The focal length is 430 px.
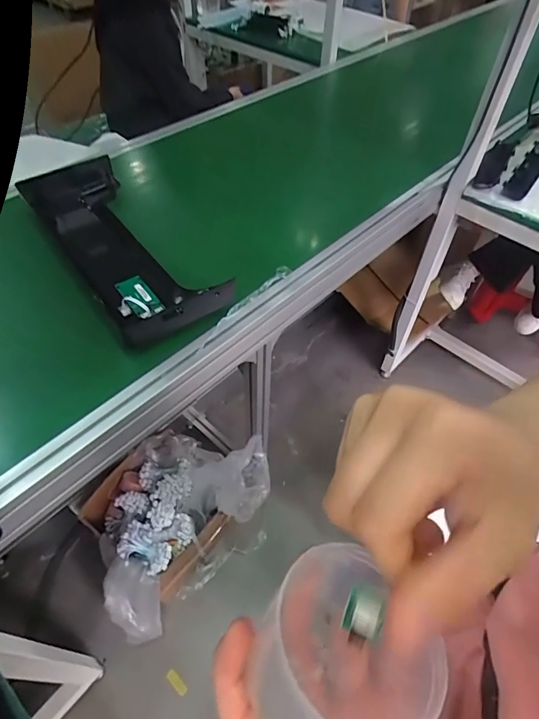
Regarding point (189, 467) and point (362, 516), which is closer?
point (362, 516)

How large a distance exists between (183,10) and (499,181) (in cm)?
163.9

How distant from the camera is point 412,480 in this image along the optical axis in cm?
15.2

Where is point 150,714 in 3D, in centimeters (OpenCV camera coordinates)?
(-26.9, 80.2, 97.6)

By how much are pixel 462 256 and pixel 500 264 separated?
0.125 m

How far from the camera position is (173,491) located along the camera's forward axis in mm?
1063

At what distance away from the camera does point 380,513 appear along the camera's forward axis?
0.501 ft

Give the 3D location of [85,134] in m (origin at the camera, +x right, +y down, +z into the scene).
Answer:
(-0.886, -1.087, 2.083)

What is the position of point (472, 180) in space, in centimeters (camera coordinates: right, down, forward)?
(48.0, -42.2, 102.1)

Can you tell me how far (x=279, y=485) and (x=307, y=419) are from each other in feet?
0.876

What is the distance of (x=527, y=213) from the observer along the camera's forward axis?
37.94 inches

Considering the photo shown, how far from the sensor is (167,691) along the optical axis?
3.356ft

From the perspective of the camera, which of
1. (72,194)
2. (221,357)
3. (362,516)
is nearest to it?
(362,516)

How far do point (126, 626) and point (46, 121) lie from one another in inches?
85.17

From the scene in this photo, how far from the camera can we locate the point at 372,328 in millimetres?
1597

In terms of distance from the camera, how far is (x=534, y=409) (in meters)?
0.233

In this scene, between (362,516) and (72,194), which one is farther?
(72,194)

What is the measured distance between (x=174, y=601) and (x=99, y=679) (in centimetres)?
22.5

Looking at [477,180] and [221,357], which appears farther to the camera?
[477,180]

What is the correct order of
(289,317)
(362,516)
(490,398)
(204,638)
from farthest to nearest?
(490,398) → (204,638) → (289,317) → (362,516)

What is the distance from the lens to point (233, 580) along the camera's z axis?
1.196 meters

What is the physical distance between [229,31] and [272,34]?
245 mm

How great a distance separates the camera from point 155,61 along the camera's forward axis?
1.363 metres
